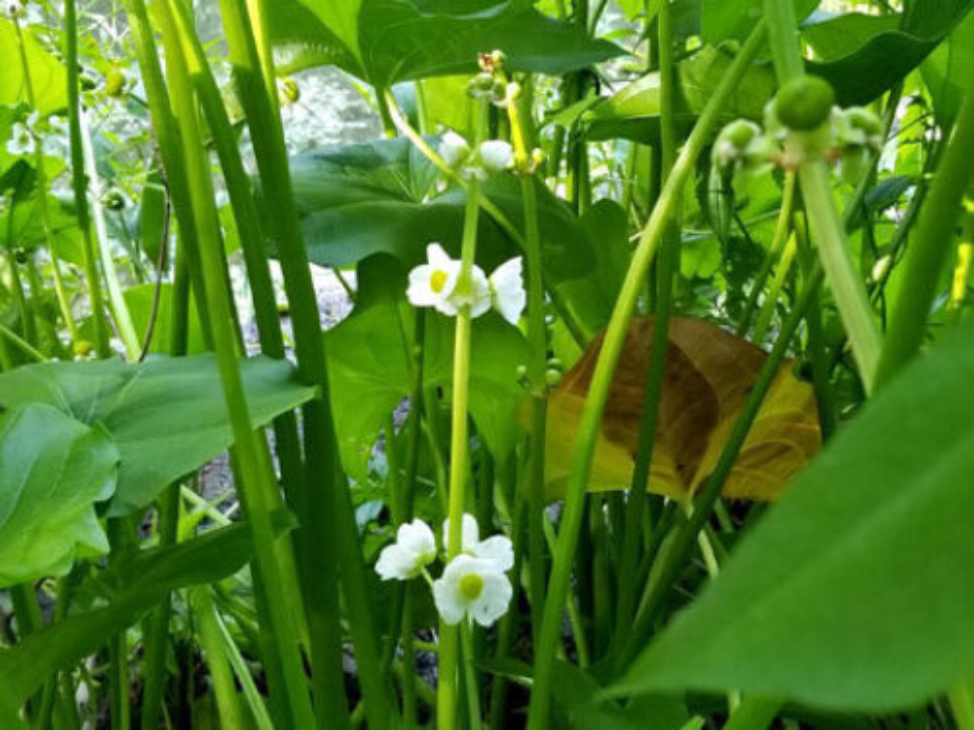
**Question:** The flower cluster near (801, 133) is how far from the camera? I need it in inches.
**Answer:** 13.7 inches

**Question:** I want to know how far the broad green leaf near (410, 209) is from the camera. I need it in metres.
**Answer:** 0.699 metres

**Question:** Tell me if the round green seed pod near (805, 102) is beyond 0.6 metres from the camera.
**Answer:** No

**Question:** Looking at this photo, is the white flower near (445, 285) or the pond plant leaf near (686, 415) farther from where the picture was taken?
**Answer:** The pond plant leaf

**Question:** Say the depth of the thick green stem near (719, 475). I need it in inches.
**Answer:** 23.5 inches

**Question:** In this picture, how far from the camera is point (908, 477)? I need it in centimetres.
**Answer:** 28.3 centimetres

